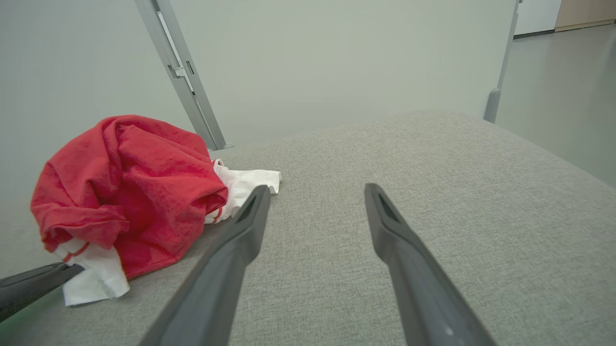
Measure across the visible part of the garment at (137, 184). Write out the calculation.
Real size ≈ 13.8 cm
Edge pixels: (97, 123), (183, 255)
Size in pixels = √((183 − 97)² + (255 − 123)²) = 158 px
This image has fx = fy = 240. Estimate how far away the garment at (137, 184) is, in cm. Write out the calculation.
Depth = focal length × real size ÷ size in pixels = 240 × 13.8 ÷ 158 = 21.0 cm
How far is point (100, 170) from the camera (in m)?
0.182
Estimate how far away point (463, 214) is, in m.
0.221
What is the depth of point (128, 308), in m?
0.194
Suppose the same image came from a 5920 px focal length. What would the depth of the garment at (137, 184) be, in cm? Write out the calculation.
Depth = focal length × real size ÷ size in pixels = 5920 × 13.8 ÷ 158 = 517.1 cm
